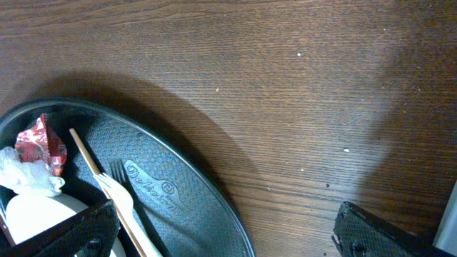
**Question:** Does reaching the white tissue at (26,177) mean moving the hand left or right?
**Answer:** left

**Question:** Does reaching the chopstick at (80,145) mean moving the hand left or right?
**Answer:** left

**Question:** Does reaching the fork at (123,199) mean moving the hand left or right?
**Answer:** left

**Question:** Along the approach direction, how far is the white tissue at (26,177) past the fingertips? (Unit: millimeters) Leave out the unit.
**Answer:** 127

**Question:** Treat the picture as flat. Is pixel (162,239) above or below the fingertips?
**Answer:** below

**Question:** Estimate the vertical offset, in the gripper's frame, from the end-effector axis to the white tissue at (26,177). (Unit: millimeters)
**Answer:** down: 79

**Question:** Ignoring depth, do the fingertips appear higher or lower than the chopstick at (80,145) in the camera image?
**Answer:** lower

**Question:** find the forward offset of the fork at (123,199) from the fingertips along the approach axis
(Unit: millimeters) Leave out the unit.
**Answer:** 126

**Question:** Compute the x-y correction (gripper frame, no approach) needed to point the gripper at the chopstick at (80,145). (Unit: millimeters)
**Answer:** left: 156 and down: 47

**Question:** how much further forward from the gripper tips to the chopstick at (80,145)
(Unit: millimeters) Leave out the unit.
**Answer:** 141

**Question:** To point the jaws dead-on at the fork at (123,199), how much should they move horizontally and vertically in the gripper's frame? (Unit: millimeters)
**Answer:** left: 115 and down: 106

